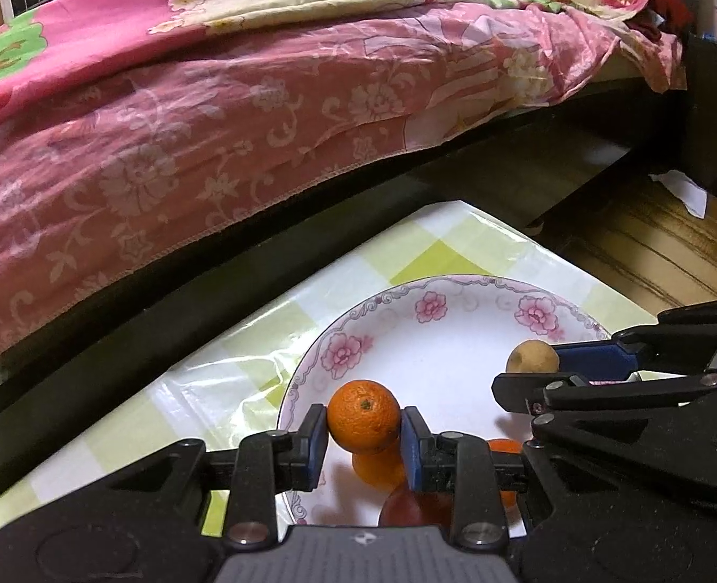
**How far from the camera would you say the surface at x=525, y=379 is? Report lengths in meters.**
0.153 m

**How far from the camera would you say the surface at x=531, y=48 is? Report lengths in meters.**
0.322 m

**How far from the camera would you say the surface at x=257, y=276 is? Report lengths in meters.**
0.251 m

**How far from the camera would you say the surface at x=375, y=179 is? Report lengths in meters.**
0.283 m

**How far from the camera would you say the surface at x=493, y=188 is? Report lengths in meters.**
0.381 m

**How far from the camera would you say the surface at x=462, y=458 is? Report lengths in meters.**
0.088 m

